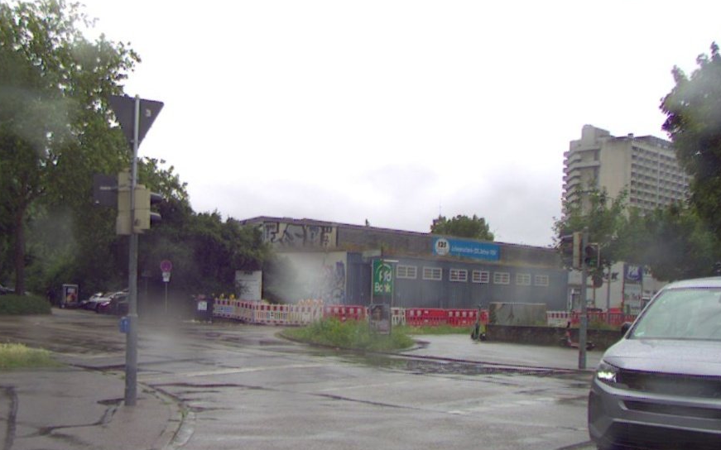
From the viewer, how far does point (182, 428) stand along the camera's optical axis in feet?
31.4

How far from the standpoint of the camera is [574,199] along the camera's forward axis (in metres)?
41.2

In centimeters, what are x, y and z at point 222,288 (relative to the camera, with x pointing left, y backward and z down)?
(773, -4553, 338)

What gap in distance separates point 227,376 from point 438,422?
18.6ft

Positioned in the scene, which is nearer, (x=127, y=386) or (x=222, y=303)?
(x=127, y=386)

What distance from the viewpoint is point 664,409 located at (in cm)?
749

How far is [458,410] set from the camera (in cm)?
1181

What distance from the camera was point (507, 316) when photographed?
34.0m

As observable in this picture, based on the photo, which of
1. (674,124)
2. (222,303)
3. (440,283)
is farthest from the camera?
(440,283)

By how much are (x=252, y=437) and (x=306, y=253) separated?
139 ft

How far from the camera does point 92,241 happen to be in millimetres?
69646

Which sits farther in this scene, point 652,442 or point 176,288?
point 176,288

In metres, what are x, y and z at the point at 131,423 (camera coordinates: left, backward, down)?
(2.69, -9.29, 2.25)

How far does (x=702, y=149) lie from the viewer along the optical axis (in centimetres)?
3338

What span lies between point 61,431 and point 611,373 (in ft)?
18.6

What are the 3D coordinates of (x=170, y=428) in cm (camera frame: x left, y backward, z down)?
(221, -927, 228)

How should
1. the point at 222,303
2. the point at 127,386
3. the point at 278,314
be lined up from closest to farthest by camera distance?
the point at 127,386 → the point at 278,314 → the point at 222,303

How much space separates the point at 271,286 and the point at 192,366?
29594 millimetres

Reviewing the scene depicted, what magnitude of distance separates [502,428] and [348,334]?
14997mm

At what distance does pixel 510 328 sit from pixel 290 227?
89.7ft

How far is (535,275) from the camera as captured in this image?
220 feet

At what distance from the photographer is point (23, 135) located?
40.6 m

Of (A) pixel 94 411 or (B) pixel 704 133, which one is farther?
(B) pixel 704 133
